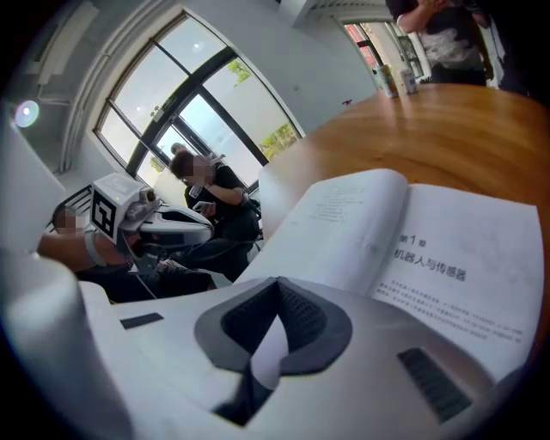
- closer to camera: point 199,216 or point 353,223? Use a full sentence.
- Of point 199,216 and point 353,223, the shallower in depth is point 353,223.
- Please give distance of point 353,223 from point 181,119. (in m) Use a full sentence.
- The distance from point 353,223 to point 181,119 is 3.36 metres.
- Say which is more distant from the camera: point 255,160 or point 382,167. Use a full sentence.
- Between point 255,160 and point 382,167, the more distant from the lens is point 255,160.
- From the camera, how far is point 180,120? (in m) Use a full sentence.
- The camera depth at point 180,120 is 1.95 metres.
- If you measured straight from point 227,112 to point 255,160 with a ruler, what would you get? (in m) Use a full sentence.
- The Euclidean distance from point 227,112 to point 255,160 measures 1.16 metres.
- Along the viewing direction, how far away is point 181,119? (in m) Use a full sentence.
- Point 181,119 sits 1.94 metres from the camera.
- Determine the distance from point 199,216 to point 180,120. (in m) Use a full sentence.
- A string stretched from point 199,216 to point 180,120 would measure 3.20 metres.
